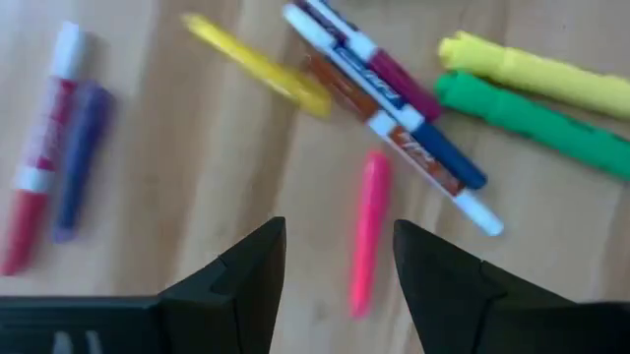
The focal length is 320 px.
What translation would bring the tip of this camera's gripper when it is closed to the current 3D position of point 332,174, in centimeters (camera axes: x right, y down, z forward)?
(-0.2, -2.2, 6.2)

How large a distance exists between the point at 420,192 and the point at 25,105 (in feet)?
0.715

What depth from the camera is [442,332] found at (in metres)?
0.075

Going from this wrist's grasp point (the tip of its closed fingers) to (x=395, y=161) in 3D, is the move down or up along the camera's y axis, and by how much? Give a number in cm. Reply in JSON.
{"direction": "up", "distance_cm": 2.9}

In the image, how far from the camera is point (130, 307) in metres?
0.034

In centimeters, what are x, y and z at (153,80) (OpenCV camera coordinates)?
(-8.8, -5.4, 17.0)

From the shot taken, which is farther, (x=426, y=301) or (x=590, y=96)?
(x=590, y=96)

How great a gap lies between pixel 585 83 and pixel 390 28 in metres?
0.100

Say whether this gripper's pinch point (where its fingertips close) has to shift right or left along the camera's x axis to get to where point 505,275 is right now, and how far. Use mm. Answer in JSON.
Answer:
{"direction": "right", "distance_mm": 30}

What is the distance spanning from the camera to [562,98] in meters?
0.162

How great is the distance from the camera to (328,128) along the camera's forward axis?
0.561 feet

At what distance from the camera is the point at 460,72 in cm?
15.9

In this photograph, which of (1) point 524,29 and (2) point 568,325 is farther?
(1) point 524,29

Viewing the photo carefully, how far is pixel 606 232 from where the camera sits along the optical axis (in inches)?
6.84

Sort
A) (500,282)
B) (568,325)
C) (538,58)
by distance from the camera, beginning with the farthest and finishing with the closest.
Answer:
(538,58), (500,282), (568,325)

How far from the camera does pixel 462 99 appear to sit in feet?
0.523

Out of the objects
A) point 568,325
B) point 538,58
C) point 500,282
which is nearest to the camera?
point 568,325

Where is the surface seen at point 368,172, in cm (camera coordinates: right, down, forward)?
(2.7, -0.4, 16.9)

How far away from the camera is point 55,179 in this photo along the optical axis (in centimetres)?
16.9

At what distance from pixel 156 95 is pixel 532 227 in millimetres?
216

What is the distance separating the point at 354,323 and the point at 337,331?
11 mm

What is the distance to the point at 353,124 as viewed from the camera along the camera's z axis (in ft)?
0.560

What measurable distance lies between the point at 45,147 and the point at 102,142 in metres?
0.026

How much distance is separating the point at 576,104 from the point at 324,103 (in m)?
0.131

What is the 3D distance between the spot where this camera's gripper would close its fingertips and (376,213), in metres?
0.061

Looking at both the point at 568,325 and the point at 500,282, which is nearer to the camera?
the point at 568,325

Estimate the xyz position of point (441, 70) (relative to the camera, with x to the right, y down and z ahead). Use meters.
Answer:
(0.067, -0.059, 0.170)
